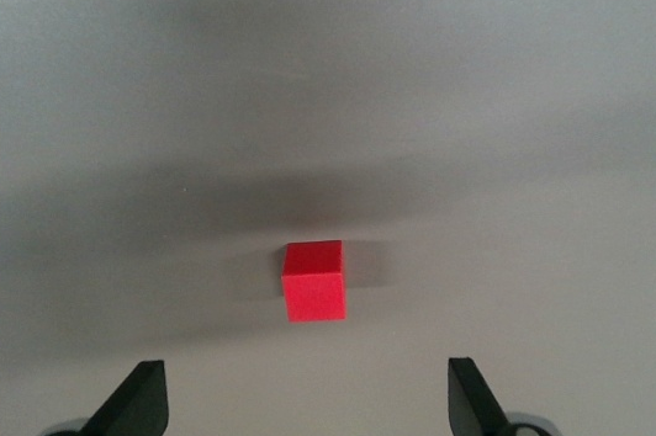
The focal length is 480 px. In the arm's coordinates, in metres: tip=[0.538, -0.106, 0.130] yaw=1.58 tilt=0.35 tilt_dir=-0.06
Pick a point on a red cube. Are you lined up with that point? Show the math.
Red cube: pixel (313, 274)
Spot straight below the gripper: (324, 190)
Offset right in the image ≈ -0.005 m
Offset up in the image ≈ -0.038 m
Image right, in the arm's axes = (cos(yaw), sin(yaw)) = (cos(1.58), sin(1.58)) = (-0.009, 1.000)
Image up, in the arm's axes = (-sin(yaw), cos(yaw)) = (-1.000, -0.009)
Move = offset right × image right + offset up × image up = -0.005 × (-0.009, 1.000) + (-0.038) × (-1.000, -0.009) = (0.038, -0.005) m
Goal = tip + move = (0.538, -0.106) + (0.038, -0.005) = (0.576, -0.111) m
Distance to move = √(0.038² + (-0.005)²) = 0.038 m
Lined up (within 0.02 m)? 0.038 ≥ 0.02, so no
